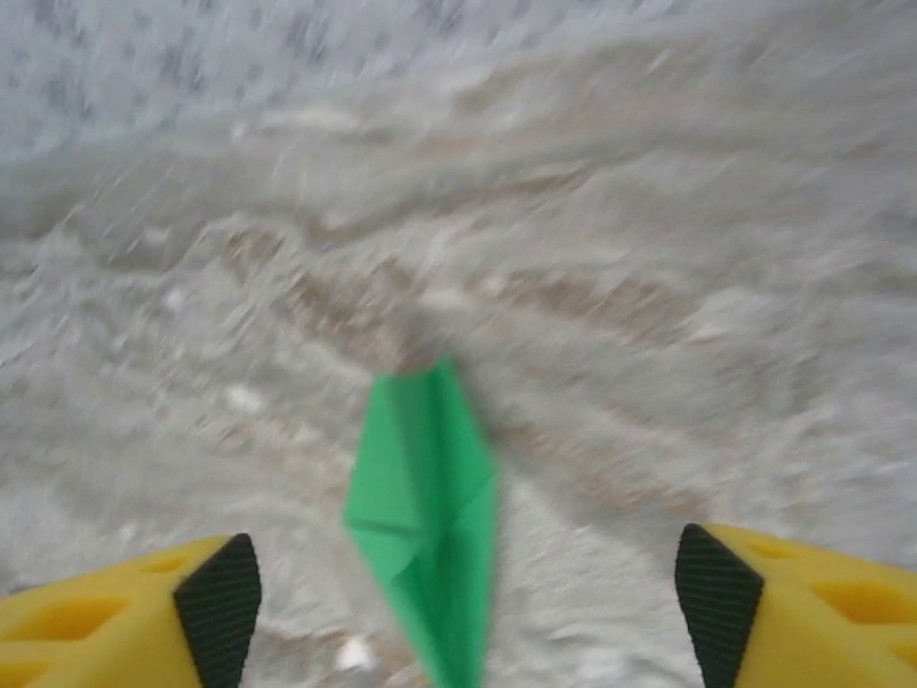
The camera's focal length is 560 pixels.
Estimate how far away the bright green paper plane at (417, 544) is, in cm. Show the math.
Actual size ~ 15.6 cm
Edges: (411, 642), (430, 369)
Apparent size = sqrt((430 - 411)**2 + (642 - 369)**2) = 274 px
Distance from the camera = focal length * actual size / apparent size = 560 * 15.6 / 274 = 31.9 cm
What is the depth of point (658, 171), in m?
0.375
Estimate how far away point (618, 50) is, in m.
0.421
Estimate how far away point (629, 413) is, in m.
0.323
